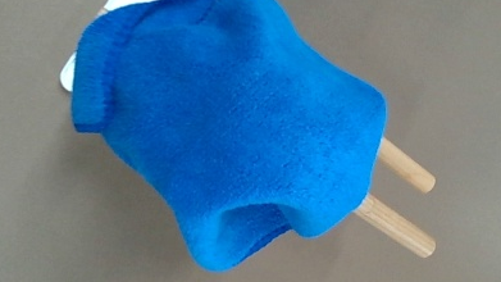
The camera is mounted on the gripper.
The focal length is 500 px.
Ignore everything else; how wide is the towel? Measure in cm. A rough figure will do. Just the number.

14

